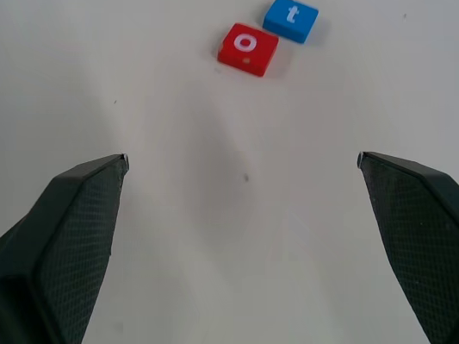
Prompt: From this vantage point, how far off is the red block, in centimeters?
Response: 21.2 cm

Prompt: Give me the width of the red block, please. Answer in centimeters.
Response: 3.2 cm

